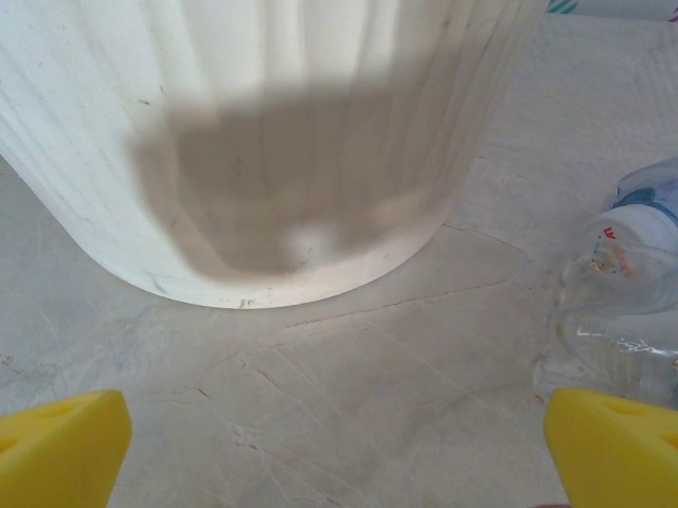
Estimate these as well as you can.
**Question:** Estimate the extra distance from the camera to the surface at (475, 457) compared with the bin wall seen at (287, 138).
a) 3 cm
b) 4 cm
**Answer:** b

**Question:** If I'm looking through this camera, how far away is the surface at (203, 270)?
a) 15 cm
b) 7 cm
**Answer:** a

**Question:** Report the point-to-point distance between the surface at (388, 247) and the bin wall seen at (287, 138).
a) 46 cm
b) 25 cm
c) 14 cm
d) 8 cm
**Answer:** d

